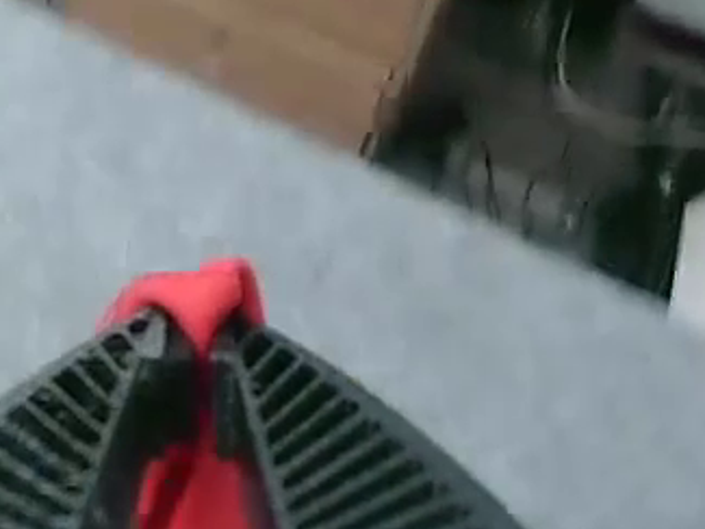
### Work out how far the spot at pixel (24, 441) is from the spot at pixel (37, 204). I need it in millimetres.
362 millimetres

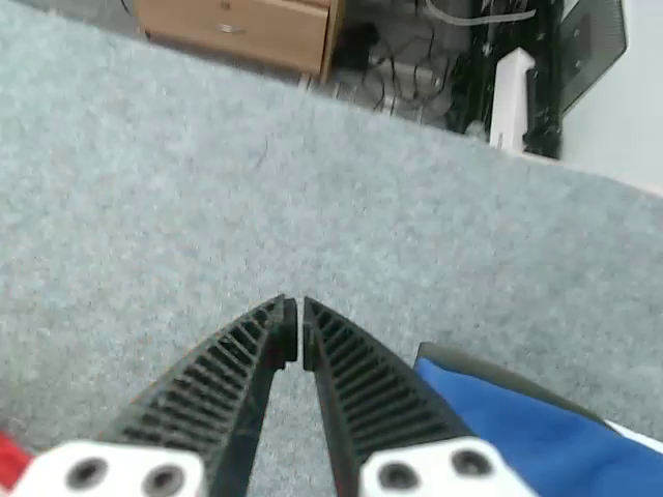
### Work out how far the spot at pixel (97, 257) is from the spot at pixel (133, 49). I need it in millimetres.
181 millimetres

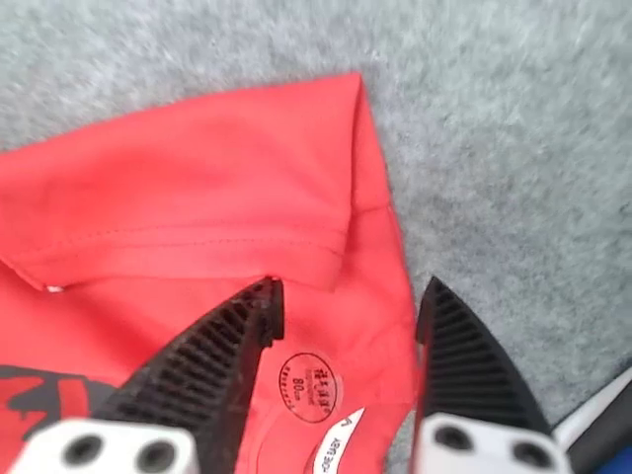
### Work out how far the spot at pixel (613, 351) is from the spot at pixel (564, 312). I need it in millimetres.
28 millimetres

